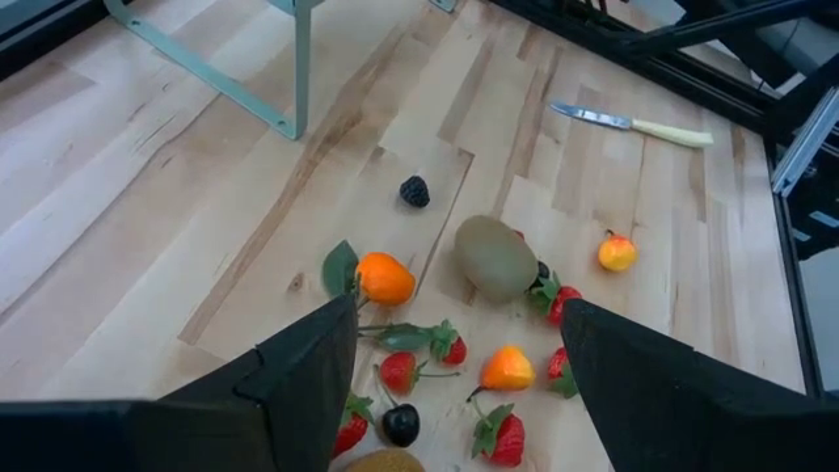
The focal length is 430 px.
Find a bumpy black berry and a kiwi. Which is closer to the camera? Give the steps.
Bumpy black berry: at (412, 189), depth: about 35.7 cm
Kiwi: at (496, 257), depth: about 31.4 cm
Depths: 31.4 < 35.7
Closer to the camera: kiwi
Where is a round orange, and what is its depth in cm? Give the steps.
Location: (386, 275)
Endpoints: (362, 258), (405, 301)
Size in the image = sqrt((405 - 362)^2 + (301 - 258)^2) = 61 px
Actual size: about 4.1 cm
Distance = focal length * actual size / size in the image = 430 * 4.1 / 61 = 28.9 cm
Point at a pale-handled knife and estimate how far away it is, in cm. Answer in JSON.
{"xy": [688, 138], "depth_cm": 51.4}
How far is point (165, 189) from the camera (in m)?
0.315
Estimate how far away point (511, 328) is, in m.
0.335
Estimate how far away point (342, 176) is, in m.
0.363
